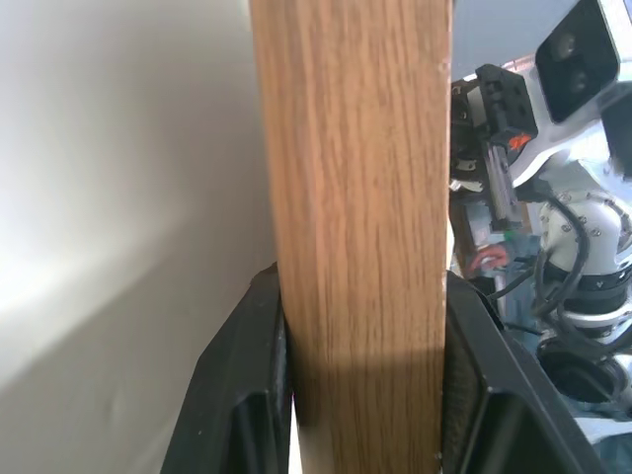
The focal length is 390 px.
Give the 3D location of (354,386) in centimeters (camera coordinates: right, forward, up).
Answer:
(0.6, 6.6, -2.5)

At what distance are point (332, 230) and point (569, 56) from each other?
170 mm

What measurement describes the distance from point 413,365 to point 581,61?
0.165 metres

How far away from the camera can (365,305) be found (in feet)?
0.204

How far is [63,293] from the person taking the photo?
81 mm

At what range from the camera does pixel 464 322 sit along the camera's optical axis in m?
0.065

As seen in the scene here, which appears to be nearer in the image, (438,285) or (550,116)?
(438,285)

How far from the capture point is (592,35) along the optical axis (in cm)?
15.4

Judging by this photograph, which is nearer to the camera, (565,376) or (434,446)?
(434,446)

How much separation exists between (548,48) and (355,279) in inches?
7.11

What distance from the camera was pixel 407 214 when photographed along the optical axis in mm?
60

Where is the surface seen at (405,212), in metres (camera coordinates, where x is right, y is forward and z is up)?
(0.014, 0.060, 0.004)

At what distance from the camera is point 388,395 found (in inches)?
2.60

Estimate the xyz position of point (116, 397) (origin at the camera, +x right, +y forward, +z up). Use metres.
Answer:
(-0.043, 0.084, -0.035)

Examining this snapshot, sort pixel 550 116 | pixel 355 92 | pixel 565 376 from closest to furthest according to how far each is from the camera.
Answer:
pixel 355 92 → pixel 550 116 → pixel 565 376

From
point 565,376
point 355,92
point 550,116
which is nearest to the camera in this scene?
point 355,92

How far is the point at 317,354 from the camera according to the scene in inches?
2.54

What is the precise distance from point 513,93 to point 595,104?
0.037m

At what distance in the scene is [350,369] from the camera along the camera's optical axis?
0.065 m

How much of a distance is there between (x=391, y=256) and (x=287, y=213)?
0.057 feet

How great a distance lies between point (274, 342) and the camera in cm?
6.2

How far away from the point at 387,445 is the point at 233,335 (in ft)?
0.111
